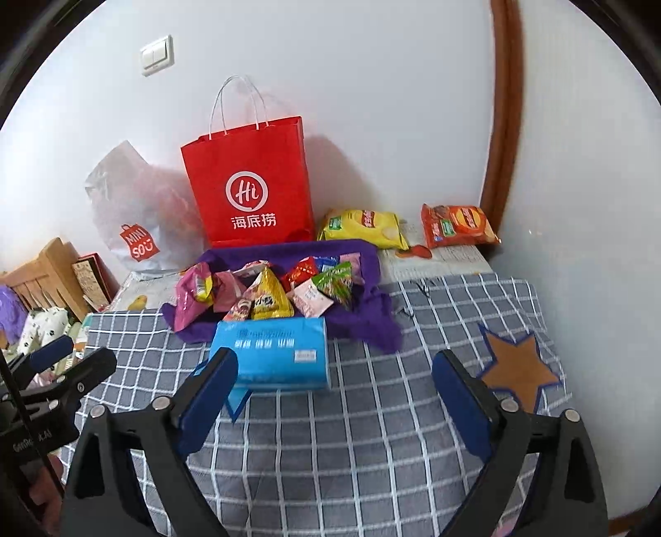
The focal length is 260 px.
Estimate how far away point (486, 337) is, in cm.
35.4
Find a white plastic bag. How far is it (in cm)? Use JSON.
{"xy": [145, 215], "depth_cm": 38.8}
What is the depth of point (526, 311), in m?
0.404
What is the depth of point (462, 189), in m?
0.581
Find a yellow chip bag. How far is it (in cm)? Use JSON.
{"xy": [377, 228], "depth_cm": 53.4}
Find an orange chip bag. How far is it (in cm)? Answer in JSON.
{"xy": [446, 224], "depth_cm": 53.7}
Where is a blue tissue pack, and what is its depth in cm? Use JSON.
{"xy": [279, 353], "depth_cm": 29.4}
